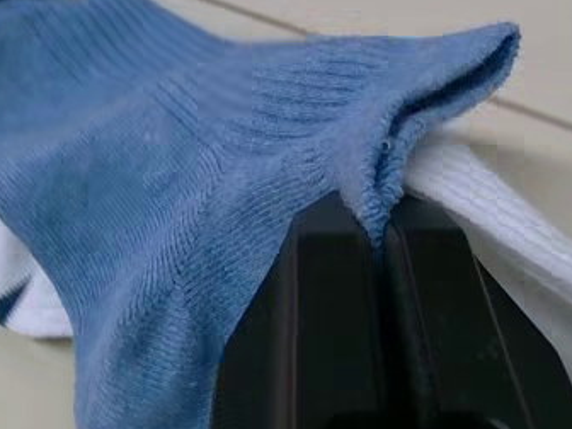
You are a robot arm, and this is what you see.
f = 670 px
Measured from the camera, the light blue ribbed ankle sock seen at (154, 160) is fifteen centimetres away.
Measured from the camera, point (104, 240) is fifteen centimetres away.
Measured from the camera, point (312, 97) is thirteen centimetres away.
Measured from the camera, point (179, 53) is nineteen centimetres away.
